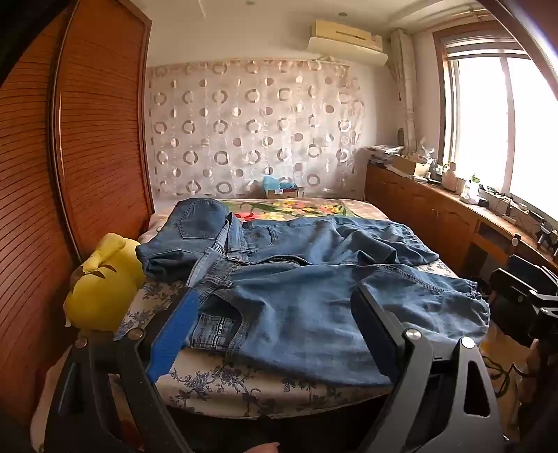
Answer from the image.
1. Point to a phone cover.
Not in the image.
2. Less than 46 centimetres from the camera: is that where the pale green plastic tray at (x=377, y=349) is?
Not in this picture.
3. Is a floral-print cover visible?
Yes.
